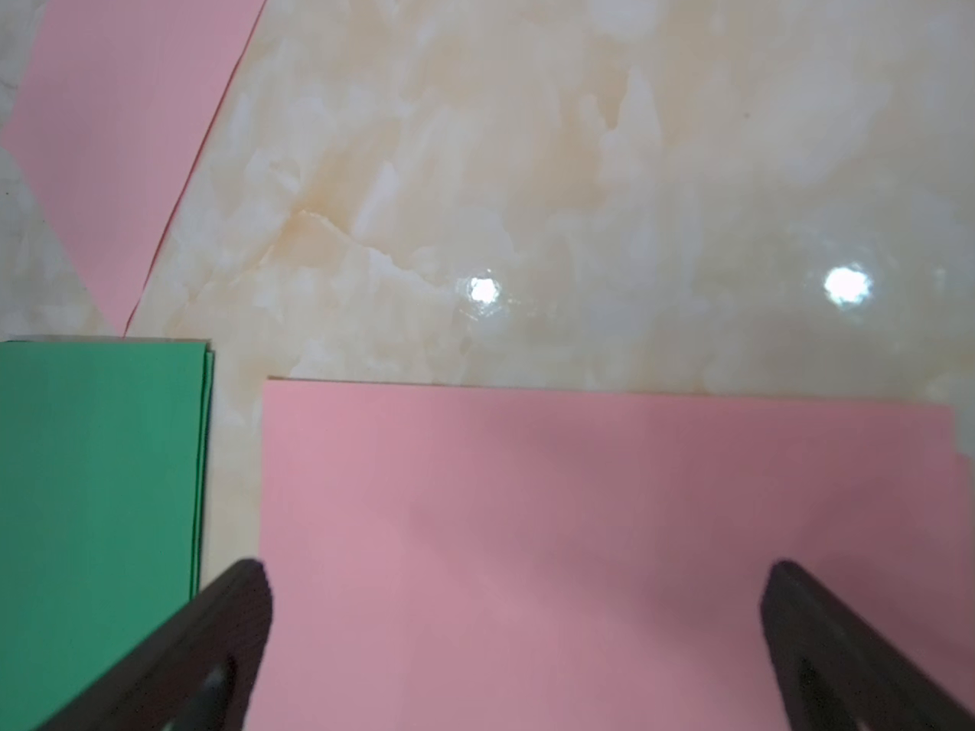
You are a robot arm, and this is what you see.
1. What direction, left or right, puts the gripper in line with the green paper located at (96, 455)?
left
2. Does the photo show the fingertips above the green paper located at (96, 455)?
no
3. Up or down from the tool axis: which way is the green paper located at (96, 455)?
down
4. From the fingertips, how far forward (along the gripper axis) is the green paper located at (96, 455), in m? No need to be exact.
approximately 0.11 m
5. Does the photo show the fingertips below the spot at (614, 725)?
no
